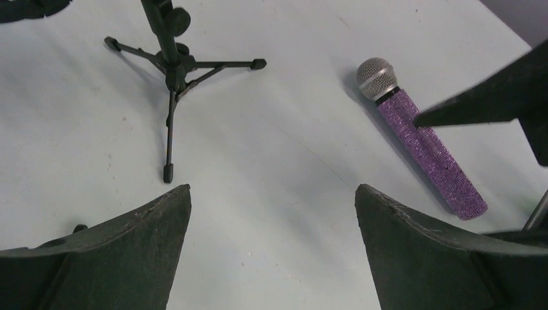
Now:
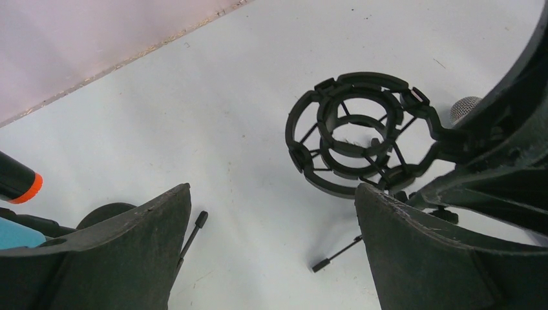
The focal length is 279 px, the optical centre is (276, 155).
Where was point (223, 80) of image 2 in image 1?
[85, 44]
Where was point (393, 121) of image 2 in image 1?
moved
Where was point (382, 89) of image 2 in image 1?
moved
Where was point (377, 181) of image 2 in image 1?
moved
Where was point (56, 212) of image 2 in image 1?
out of view
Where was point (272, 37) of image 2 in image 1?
out of view
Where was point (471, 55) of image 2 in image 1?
[371, 12]
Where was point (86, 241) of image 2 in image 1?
on the gripper
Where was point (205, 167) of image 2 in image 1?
[75, 166]
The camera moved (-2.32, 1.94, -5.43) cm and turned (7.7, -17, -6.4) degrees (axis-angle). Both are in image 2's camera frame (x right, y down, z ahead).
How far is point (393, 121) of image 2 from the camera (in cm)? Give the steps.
Match in image 1: it moved, so can't triangulate
Depth: about 18.4 cm
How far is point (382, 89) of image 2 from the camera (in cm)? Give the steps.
Match in image 1: it moved, so can't triangulate
Depth: about 19.3 cm
